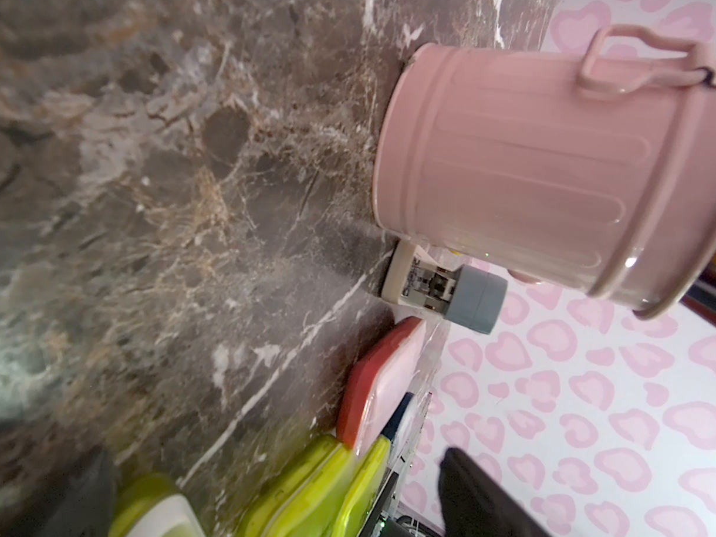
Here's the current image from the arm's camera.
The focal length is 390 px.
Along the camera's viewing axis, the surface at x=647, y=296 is 17.2 cm out.
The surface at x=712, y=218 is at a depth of 14.8 cm.
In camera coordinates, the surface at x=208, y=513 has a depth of 14.7 cm.
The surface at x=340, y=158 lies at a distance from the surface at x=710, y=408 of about 82.5 cm.
